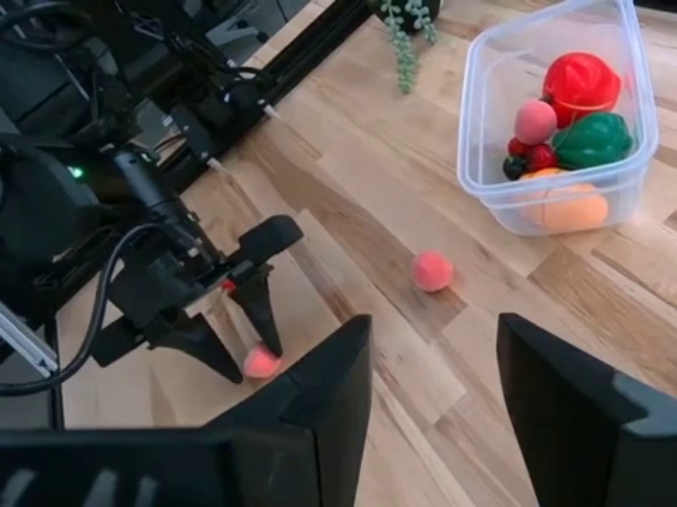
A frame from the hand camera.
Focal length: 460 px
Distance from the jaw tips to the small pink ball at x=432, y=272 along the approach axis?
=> 23.9cm.
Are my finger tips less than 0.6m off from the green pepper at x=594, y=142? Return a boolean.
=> True
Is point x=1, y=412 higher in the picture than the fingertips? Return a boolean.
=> False.
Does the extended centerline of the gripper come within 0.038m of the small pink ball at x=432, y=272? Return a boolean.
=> False
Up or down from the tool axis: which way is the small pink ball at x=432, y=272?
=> Down.
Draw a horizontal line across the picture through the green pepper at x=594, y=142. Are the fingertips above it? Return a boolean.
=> False.
